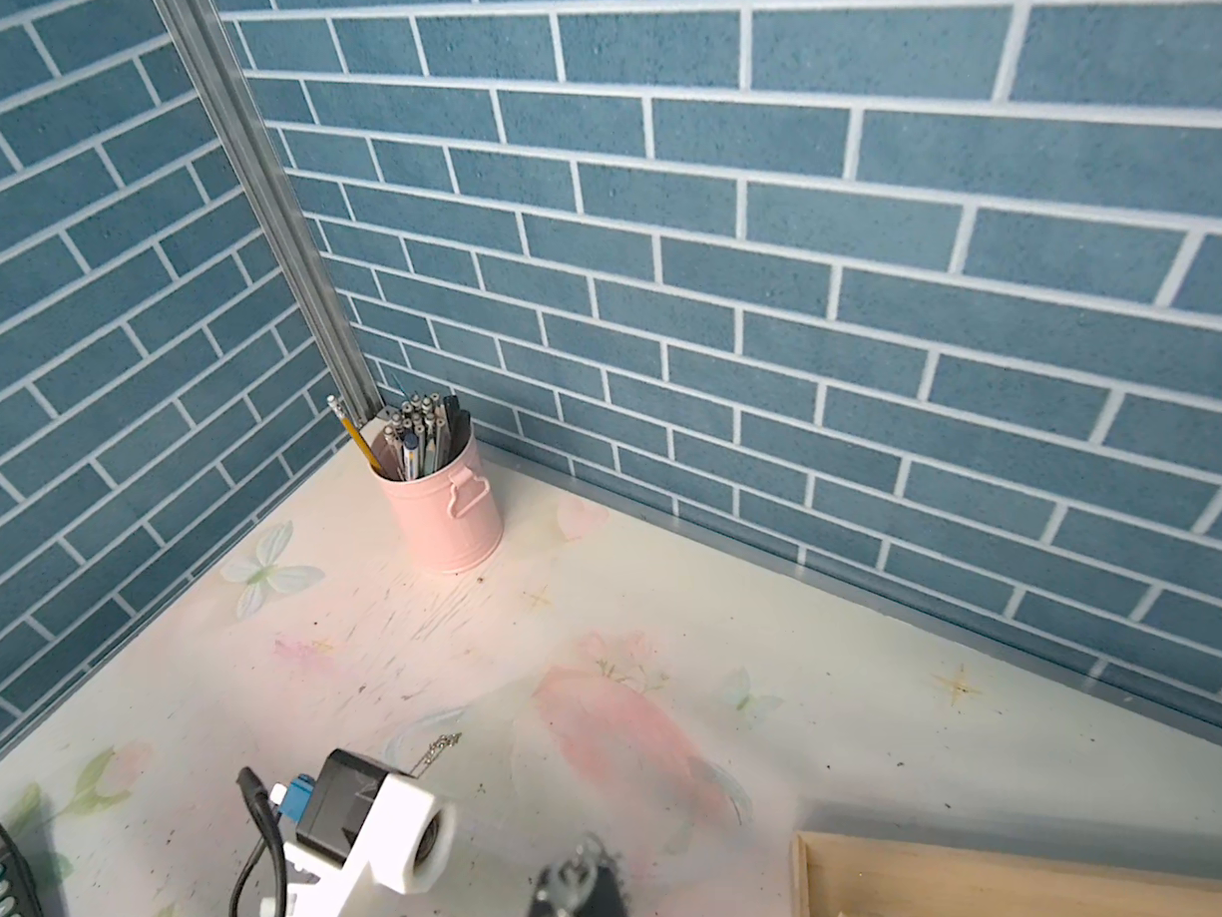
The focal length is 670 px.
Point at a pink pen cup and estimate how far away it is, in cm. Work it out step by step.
Pixel: (447, 506)
Edges: (403, 532), (492, 492)
Apparent span = √((492 − 403)² + (532 − 492)²) = 98 px
True span ≈ 8.6 cm
Depth = focal length × true span / apparent span = 670 × 8.6 / 98 = 58.8 cm
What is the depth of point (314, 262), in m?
0.73
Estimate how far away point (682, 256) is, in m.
0.47
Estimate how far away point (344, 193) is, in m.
0.64
